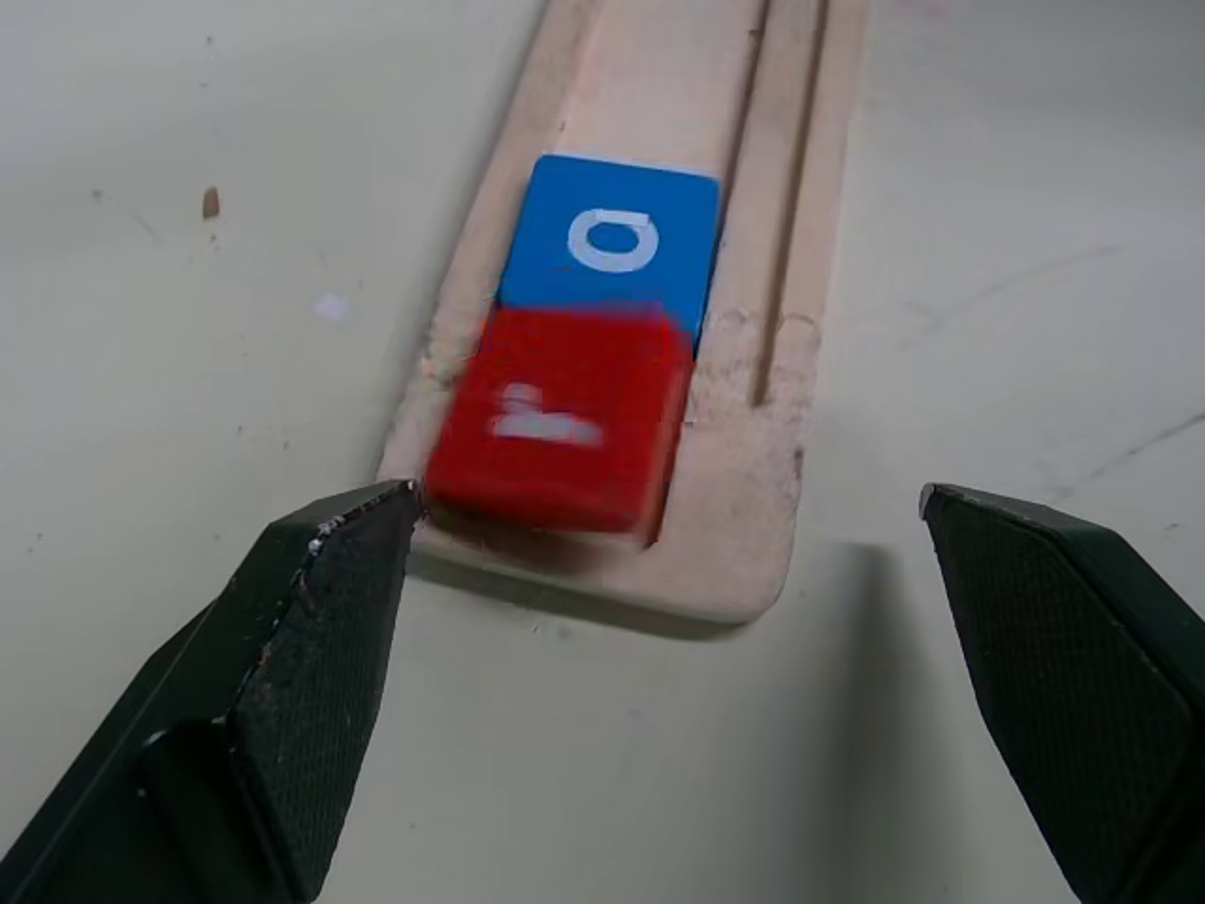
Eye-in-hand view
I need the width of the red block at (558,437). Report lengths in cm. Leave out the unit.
3.0
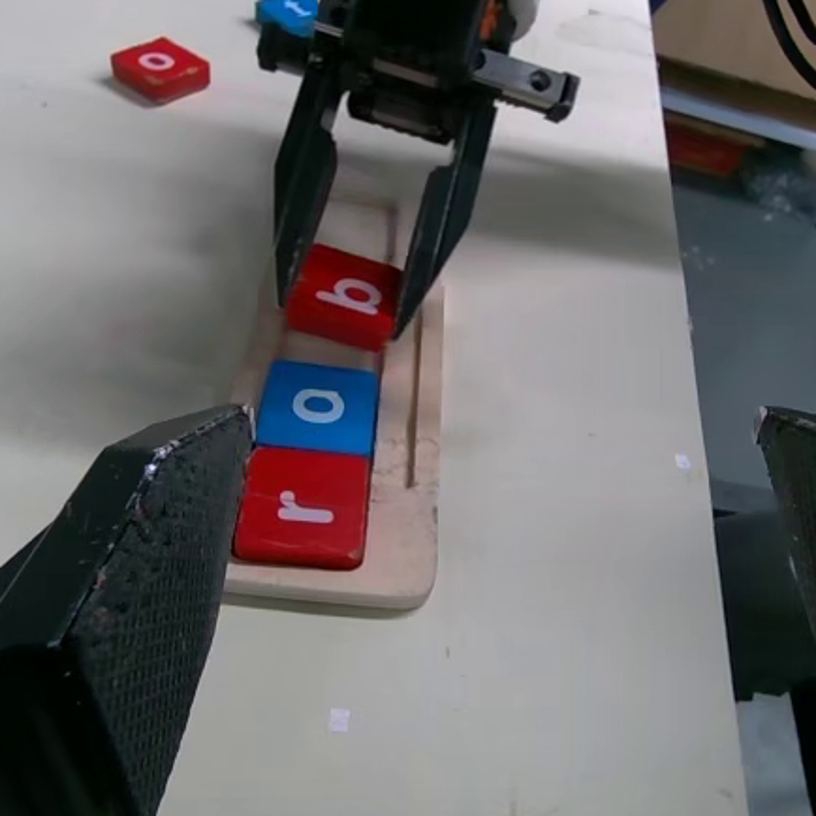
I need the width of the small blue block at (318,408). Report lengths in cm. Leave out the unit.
3.2
